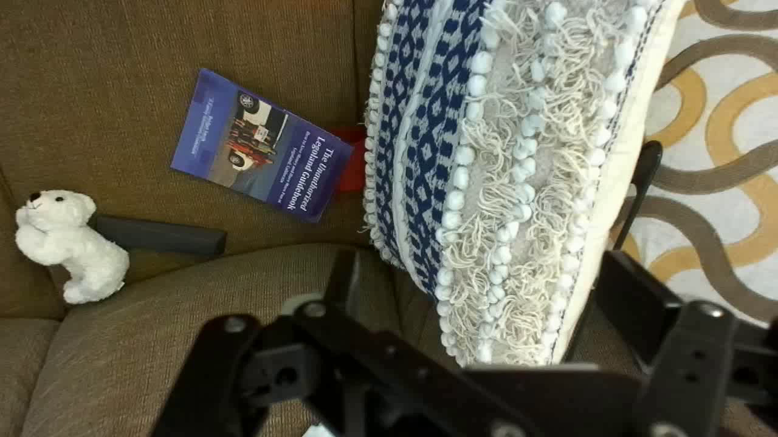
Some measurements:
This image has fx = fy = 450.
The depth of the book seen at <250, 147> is 65.1 centimetres.
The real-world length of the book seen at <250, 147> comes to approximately 23.0 centimetres.
